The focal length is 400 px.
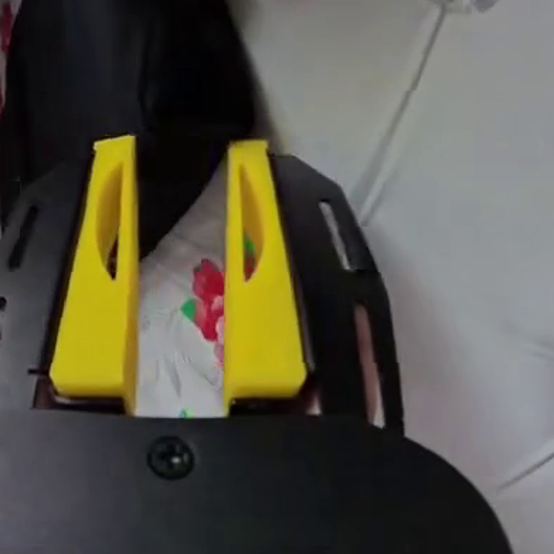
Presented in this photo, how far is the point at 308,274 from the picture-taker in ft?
0.278

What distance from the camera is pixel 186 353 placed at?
0.834 feet

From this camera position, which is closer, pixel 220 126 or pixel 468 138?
pixel 468 138

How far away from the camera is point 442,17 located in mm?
98

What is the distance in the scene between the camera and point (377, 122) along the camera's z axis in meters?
0.126

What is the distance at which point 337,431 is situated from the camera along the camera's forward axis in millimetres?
61

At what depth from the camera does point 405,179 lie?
0.128m

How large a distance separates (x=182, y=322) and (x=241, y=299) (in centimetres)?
17.7

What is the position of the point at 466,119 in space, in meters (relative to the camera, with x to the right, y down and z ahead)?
(0.058, -0.041, 0.108)

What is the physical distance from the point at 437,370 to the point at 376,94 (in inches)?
3.83

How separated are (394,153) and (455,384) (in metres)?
0.083

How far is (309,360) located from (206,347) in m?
0.172

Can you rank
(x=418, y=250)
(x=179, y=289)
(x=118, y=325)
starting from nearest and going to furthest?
(x=118, y=325) → (x=418, y=250) → (x=179, y=289)

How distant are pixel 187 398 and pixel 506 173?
23.2cm

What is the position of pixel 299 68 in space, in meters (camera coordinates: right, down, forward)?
(0.012, -0.074, 0.134)

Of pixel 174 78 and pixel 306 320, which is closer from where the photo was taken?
pixel 306 320

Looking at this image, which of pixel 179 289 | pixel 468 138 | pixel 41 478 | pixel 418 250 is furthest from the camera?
pixel 179 289

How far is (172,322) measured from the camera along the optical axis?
0.832 feet

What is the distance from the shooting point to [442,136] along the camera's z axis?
11.5 cm

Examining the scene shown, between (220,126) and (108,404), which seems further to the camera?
(220,126)

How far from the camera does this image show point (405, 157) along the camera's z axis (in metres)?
0.125

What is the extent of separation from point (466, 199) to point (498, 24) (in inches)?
1.98

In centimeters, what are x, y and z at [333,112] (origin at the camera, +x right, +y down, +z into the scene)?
(2.2, -5.5, 13.4)
